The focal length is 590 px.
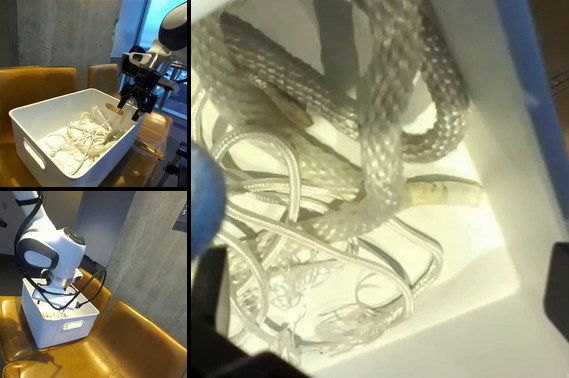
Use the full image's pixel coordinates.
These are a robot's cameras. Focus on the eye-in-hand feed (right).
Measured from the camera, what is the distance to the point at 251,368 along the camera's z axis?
0.302ft

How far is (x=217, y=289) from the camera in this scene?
0.418ft

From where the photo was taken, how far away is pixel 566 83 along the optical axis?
35.9cm

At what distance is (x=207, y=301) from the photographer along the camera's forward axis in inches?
4.82

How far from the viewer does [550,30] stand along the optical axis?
337 mm

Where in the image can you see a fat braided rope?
(381,141)

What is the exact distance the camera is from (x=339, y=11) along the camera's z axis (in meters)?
0.247
